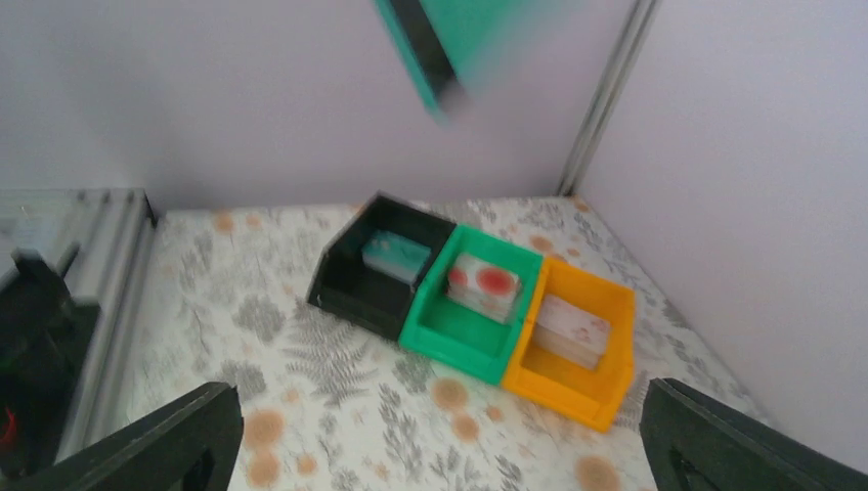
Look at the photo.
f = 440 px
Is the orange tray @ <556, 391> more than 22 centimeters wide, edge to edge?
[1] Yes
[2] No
2
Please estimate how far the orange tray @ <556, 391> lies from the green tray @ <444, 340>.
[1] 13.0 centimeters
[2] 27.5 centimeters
1
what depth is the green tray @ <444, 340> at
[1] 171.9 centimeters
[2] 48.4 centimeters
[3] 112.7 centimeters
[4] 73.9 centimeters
2
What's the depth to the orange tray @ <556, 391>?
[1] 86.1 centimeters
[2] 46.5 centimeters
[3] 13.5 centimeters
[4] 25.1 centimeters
2
